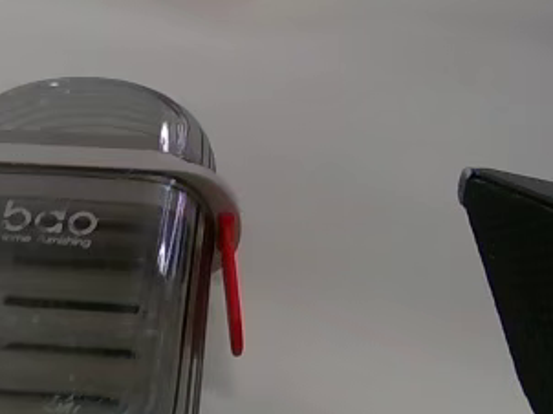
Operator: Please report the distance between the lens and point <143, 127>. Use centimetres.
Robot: 16.9
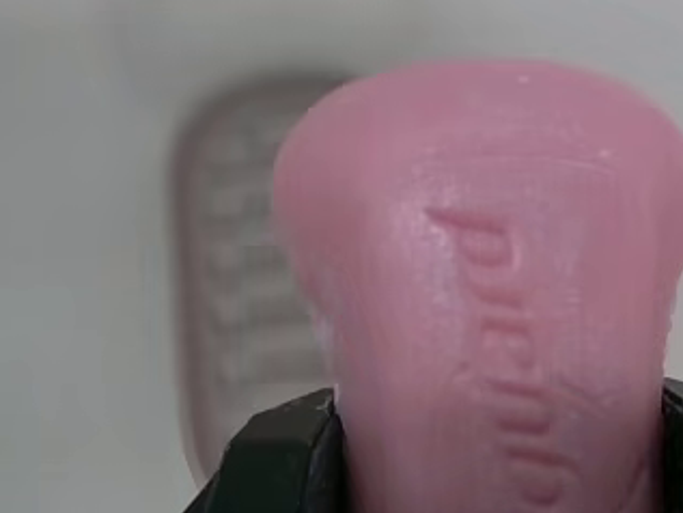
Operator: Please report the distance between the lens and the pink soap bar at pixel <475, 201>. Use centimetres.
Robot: 8.2
